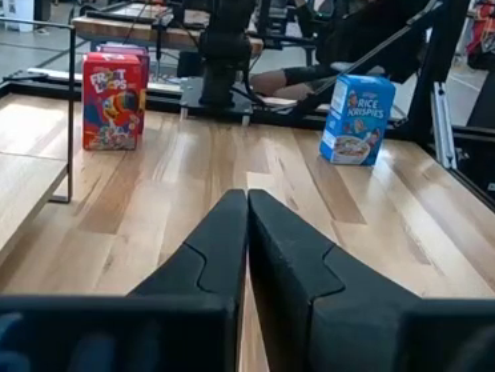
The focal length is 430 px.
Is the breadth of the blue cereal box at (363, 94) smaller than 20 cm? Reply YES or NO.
YES
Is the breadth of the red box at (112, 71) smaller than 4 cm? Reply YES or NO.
NO
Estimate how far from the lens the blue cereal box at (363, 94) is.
about 59.5 cm
